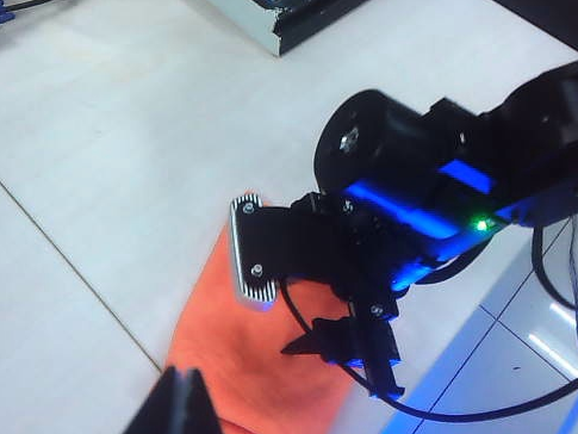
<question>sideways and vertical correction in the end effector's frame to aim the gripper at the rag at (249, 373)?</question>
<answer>0.7 inches to the right, 10.3 inches down</answer>
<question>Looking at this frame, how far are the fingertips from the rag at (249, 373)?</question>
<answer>13.3 inches</answer>
